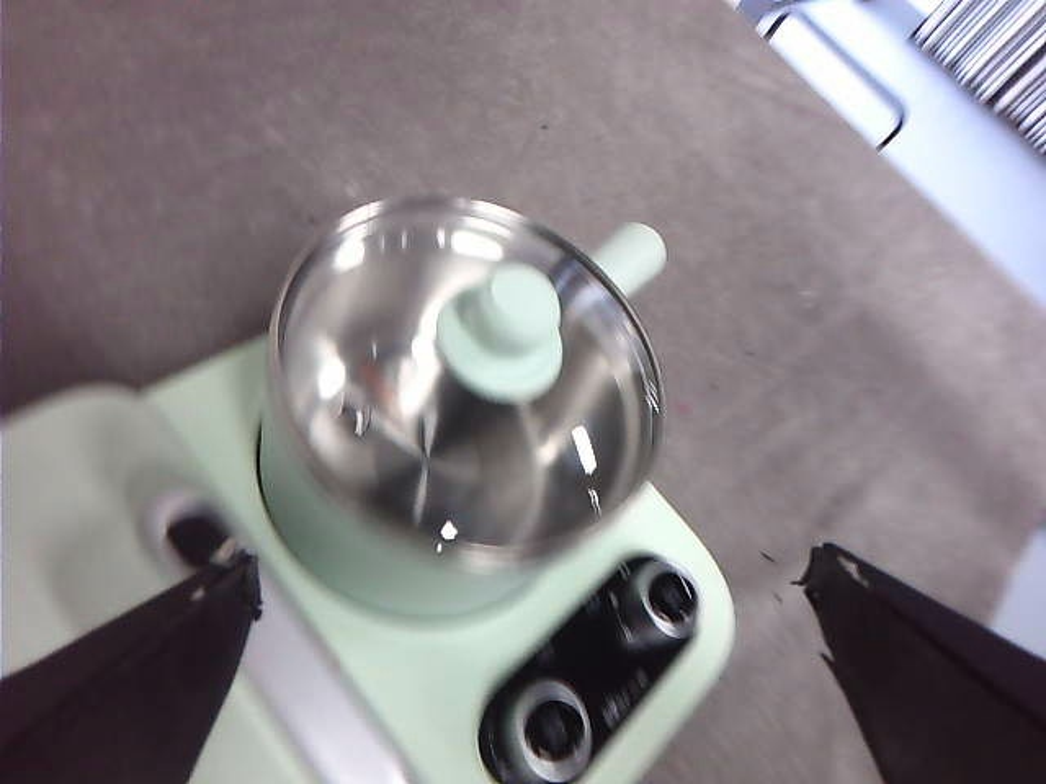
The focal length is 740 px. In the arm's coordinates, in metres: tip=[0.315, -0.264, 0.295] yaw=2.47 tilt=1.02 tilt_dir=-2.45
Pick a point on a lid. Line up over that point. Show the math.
Lid: at (463, 368)
Where the gripper would land: (395, 744)
Error right in the picture ~ 0.003 m
Error up in the picture ~ 0.115 m
Picture right, in the arm's axes = (cos(yaw), sin(yaw)) = (cos(2.47), sin(2.47)) = (-0.783, 0.622)
Picture up, in the arm's axes = (-sin(yaw), cos(yaw)) = (-0.622, -0.783)
Move = error right * picture right + error up * picture up = 0.003 * (-0.783, 0.622) + 0.115 * (-0.622, -0.783) = (-0.074, -0.088) m
New position = tip + move = (0.315, -0.264) + (-0.074, -0.088) = (0.241, -0.352) m
Length of the move = sqrt((-0.074)**2 + (-0.088)**2) = 0.115 m
Lined up before moving (within 0.02 m)? 0.115 >= 0.02, so no
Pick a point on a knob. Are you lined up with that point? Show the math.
Knob: at (659, 608)
Where the gripper would land: (395, 744)
Error right in the picture ~ 0.124 m
Error up in the picture ~ 0.074 m
Picture right, in the arm's axes = (cos(yaw), sin(yaw)) = (cos(2.47), sin(2.47)) = (-0.783, 0.622)
Picture up, in the arm's axes = (-sin(yaw), cos(yaw)) = (-0.622, -0.783)
Move = error right * picture right + error up * picture up = 0.124 * (-0.783, 0.622) + 0.074 * (-0.622, -0.783) = (-0.143, 0.019) m
New position = tip + move = (0.315, -0.264) + (-0.143, 0.019) = (0.172, -0.245) m
Length of the move = sqrt((-0.143)**2 + 0.019**2) = 0.144 m
Lined up (within 0.02 m)? 0.144 >= 0.02, so no
